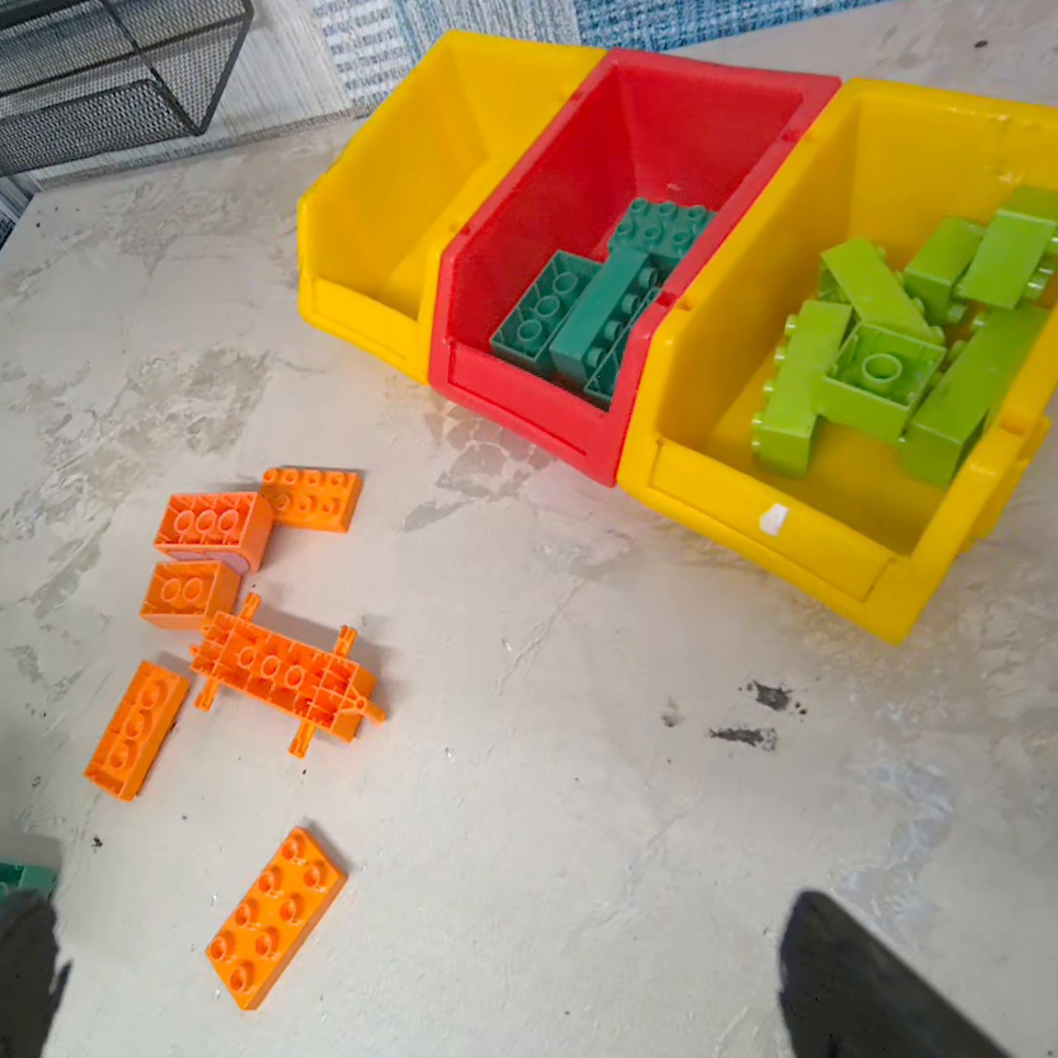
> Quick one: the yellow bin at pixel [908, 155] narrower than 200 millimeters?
yes
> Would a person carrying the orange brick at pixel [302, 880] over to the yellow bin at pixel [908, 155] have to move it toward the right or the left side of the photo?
right
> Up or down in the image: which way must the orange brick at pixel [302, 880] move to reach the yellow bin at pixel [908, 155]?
up
